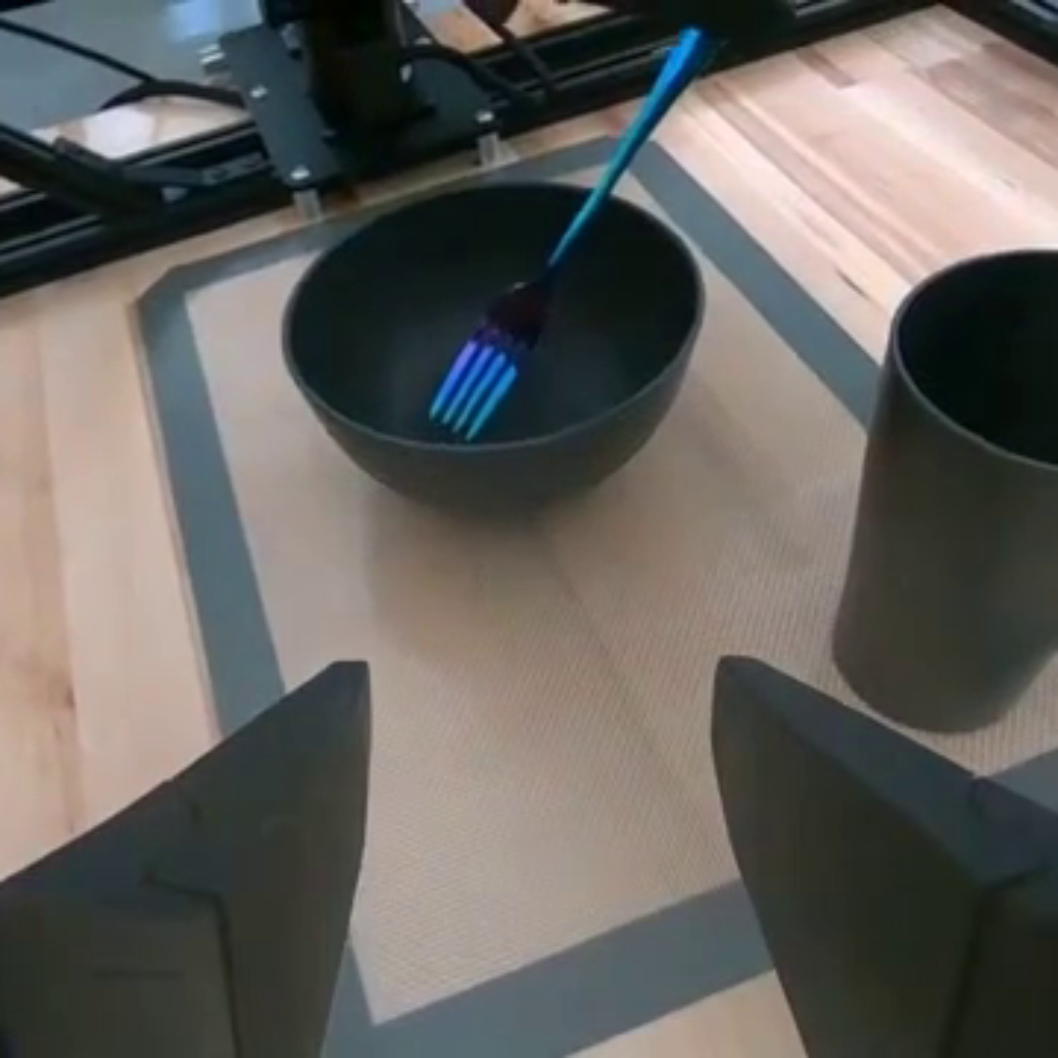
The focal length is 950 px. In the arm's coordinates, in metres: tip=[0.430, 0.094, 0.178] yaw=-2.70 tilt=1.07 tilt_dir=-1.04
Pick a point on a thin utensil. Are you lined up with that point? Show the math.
Thin utensil: at (483, 371)
Where the gripper would land if lowered vertically: (613, 1056)
Error right in the picture ≈ -0.027 m
Error up in the picture ≈ 0.242 m
Picture right, in the arm's axes = (cos(yaw), sin(yaw)) = (cos(-2.70), sin(-2.70)) = (-0.904, -0.427)
Picture up, in the arm's axes = (-sin(yaw), cos(yaw)) = (0.427, -0.904)
Move = error right × picture right + error up × picture up = -0.027 × (-0.904, -0.427) + 0.242 × (0.427, -0.904) = (0.128, -0.207) m
New position = tip + move = (0.430, 0.094) + (0.128, -0.207) = (0.558, -0.113) m
Length of the move = √(0.128² + (-0.207)²) = 0.243 m
Lined up (within 0.02 m)? 0.243 ≥ 0.02, so no
